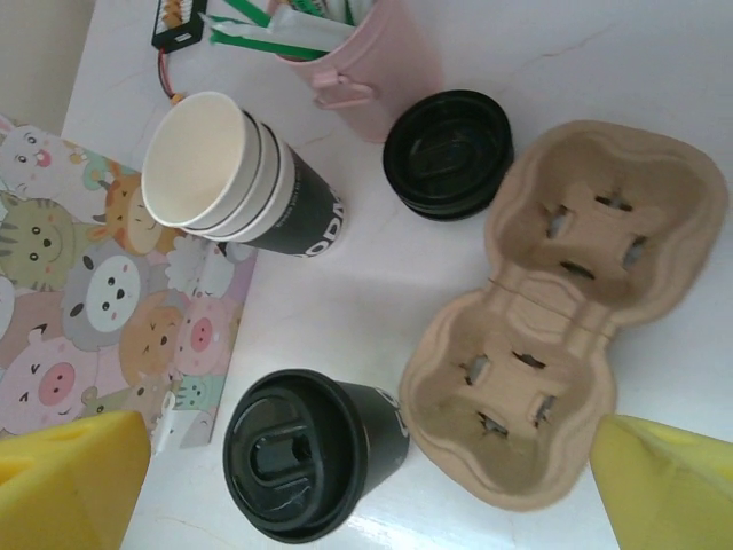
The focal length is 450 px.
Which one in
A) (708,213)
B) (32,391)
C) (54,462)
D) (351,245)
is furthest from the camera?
(351,245)

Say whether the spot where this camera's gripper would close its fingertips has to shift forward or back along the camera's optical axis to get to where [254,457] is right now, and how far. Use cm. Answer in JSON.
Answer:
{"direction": "forward", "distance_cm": 14.4}

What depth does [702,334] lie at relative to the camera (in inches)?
10.09

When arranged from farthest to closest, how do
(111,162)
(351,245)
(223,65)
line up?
(223,65), (351,245), (111,162)

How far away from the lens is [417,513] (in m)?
0.311

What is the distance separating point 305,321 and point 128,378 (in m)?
0.139

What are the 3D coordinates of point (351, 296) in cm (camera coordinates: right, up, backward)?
(-1.1, -1.8, -37.0)

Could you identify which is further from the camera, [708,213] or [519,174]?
[519,174]

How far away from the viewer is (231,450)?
24.6 centimetres

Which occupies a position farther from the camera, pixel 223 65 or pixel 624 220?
pixel 223 65

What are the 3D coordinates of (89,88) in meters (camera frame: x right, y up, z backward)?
(-0.387, 0.262, -0.629)

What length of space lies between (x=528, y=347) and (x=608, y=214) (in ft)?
0.312

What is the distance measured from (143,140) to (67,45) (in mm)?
301

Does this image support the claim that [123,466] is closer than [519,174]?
Yes

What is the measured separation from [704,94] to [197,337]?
40.2 cm

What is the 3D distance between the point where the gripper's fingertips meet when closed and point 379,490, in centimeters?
26.4

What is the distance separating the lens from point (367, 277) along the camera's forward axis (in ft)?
1.199

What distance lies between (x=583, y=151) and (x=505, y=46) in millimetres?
142

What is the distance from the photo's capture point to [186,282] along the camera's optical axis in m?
0.355

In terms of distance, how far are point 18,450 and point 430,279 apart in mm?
288

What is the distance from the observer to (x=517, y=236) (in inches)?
10.80

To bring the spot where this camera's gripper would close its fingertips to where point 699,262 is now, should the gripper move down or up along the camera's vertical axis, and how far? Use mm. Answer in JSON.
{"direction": "up", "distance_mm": 39}

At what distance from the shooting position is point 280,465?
0.750 ft

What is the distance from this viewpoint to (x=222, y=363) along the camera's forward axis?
407 millimetres

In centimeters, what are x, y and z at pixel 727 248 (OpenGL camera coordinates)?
(21.1, 1.5, -25.9)

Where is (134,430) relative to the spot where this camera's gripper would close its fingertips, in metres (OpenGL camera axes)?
(-0.048, 0.002, 0.004)

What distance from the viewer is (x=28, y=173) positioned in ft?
0.809
